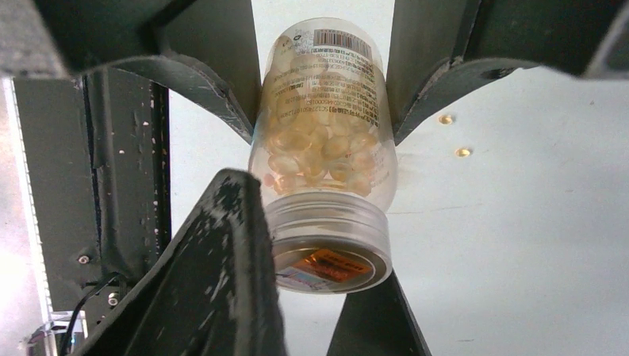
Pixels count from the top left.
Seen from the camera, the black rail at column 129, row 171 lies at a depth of 34.2 centimeters.
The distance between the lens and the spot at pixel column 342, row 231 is 8.3 centimeters.
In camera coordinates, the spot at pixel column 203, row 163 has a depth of 35.3 centimeters.
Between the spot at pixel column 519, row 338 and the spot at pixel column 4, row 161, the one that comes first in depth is the spot at pixel column 4, row 161.
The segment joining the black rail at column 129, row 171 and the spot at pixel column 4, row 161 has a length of 11.5 centimeters.
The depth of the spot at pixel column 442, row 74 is 7.5 centimeters.
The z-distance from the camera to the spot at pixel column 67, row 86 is 30.9 centimeters.
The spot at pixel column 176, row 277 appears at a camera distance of 7.0 centimeters.
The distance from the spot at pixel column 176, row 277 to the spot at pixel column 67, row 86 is 32.8 centimeters.
